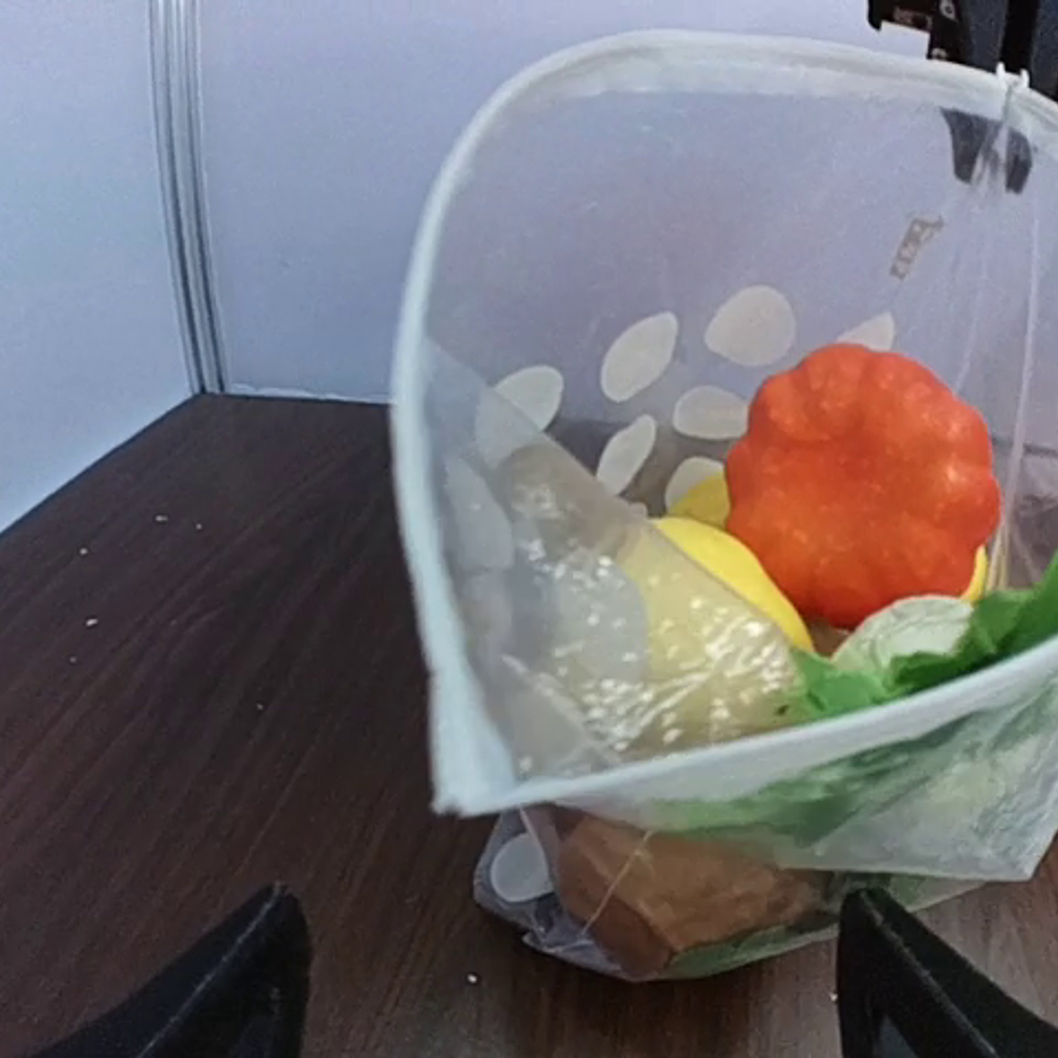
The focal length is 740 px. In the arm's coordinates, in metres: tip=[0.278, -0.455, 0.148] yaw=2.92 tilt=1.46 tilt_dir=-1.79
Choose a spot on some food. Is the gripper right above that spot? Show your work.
Food: pixel (862, 486)
Where the gripper would land: below the picture
Gap right in the picture ~ 0.073 m
Gap up in the picture ~ 0.110 m
Picture right, in the arm's axes = (cos(yaw), sin(yaw)) = (cos(2.92), sin(2.92)) = (-0.976, 0.220)
Picture up, in the arm's axes = (-sin(yaw), cos(yaw)) = (-0.220, -0.976)
Move = gap right * picture right + gap up * picture up = 0.073 * (-0.976, 0.220) + 0.110 * (-0.220, -0.976) = (-0.095, -0.091) m
Target = tip + move = (0.278, -0.455) + (-0.095, -0.091) = (0.183, -0.546) m
Distance to move = sqrt((-0.095)**2 + (-0.091)**2) = 0.132 m
Lined up (within 0.02 m)? 0.132 >= 0.02, so no
